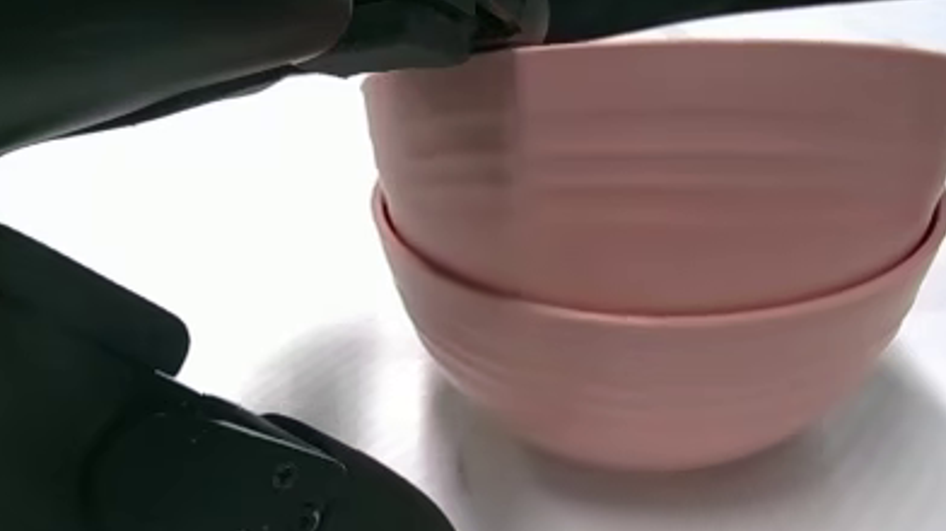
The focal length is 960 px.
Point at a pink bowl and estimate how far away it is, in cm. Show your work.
Position in the image: (672, 174)
Opposite edges: (382, 177), (944, 177)
Size in the image = 944 - 382 = 562 px
Actual size ≈ 9.8 cm
Distance = focal length · actual size / size in the image = 960 · 9.8 / 562 = 16.7 cm
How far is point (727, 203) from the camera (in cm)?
15.5
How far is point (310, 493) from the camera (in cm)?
11.1
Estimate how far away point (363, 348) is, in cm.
26.2
